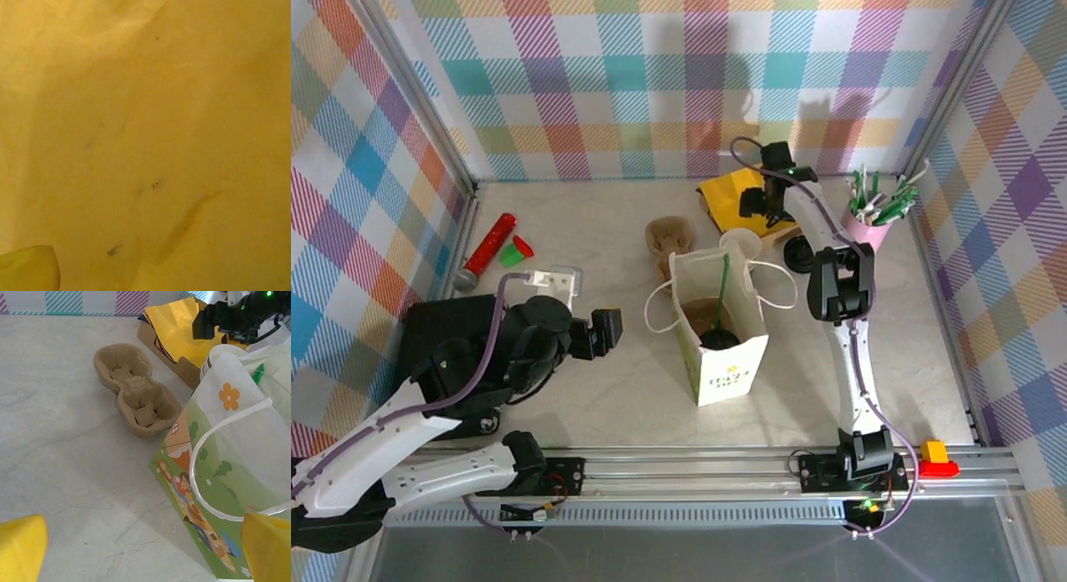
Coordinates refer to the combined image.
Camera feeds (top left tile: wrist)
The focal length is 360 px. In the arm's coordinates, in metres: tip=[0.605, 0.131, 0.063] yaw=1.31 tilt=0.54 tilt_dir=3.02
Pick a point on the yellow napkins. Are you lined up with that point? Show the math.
Yellow napkins: at (201, 93)
Spot straight below the gripper: (202, 262)
Error right in the picture: about 0.000 m
Error up in the picture: about 0.046 m
Picture right, in the arm's axes = (cos(yaw), sin(yaw)) = (cos(1.31), sin(1.31)) = (0.258, 0.966)
Picture up, in the arm's axes = (-sin(yaw), cos(yaw)) = (-0.966, 0.258)
Move = error right * picture right + error up * picture up = 0.000 * (0.258, 0.966) + 0.046 * (-0.966, 0.258) = (-0.044, 0.012) m
Goal = tip + move = (0.605, 0.131) + (-0.044, 0.012) = (0.561, 0.143) m
Length of the move = sqrt((-0.044)^2 + 0.012^2) = 0.046 m
Lined up (within 0.02 m)? 0.046 >= 0.02, so no
